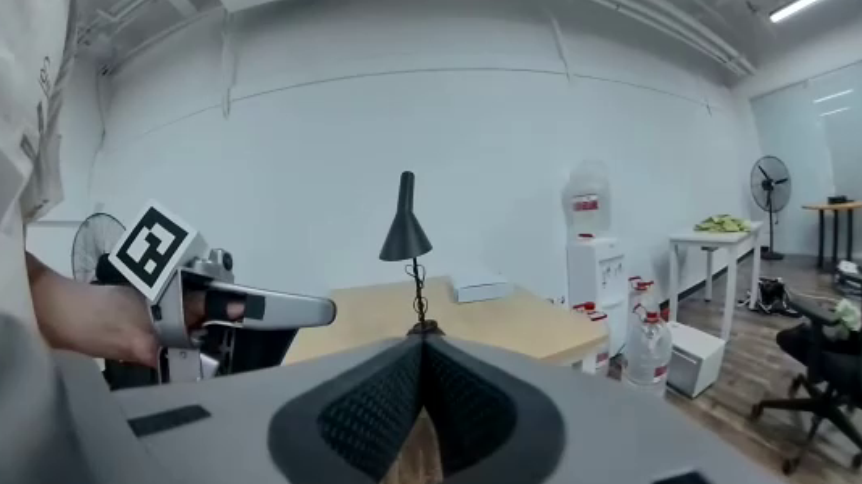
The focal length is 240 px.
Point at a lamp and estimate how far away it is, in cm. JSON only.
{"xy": [407, 242], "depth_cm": 60.8}
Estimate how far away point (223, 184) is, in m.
1.351
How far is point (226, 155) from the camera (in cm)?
135.7
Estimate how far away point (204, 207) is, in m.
1.327
